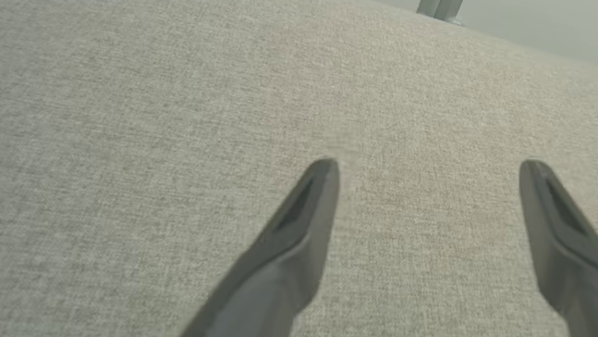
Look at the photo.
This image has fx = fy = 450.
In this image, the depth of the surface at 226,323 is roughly seven centimetres.
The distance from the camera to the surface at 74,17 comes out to twenty-four centimetres.
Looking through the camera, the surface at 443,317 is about sixteen centimetres away.
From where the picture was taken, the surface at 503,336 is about sixteen centimetres away.
